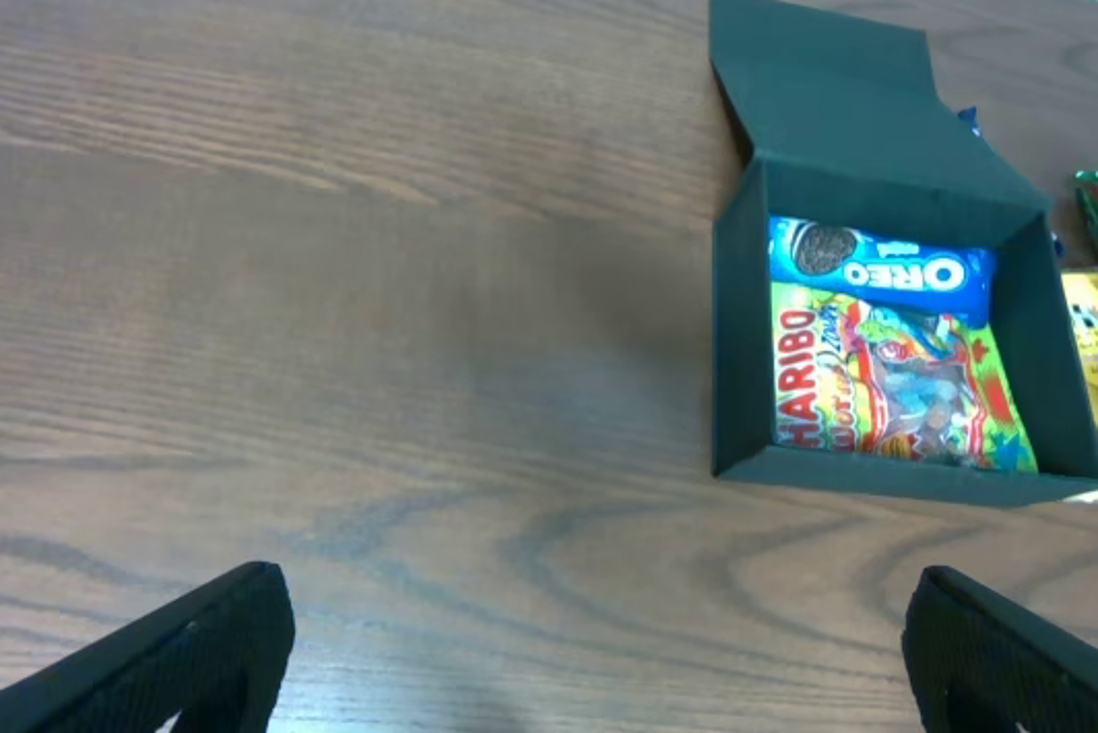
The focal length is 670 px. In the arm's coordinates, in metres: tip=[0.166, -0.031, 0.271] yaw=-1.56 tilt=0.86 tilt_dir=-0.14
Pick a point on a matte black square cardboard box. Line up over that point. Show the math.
Matte black square cardboard box: at (865, 157)
Where the gripper would land: (491, 627)
Error right in the picture ≈ 0.211 m
Error up in the picture ≈ 0.278 m
Picture right, in the arm's axes = (cos(yaw), sin(yaw)) = (cos(-1.56), sin(-1.56)) = (0.011, -1.000)
Picture up, in the arm's axes = (-sin(yaw), cos(yaw)) = (1.000, 0.011)
Move = error right × picture right + error up × picture up = 0.211 × (0.011, -1.000) + 0.278 × (1.000, 0.011) = (0.280, -0.208) m
Target = tip + move = (0.166, -0.031) + (0.280, -0.208) = (0.446, -0.239) m
Distance to move = √(0.280² + (-0.208)²) = 0.349 m
Lined up before the move (within 0.02 m)? 0.349 ≥ 0.02, so no
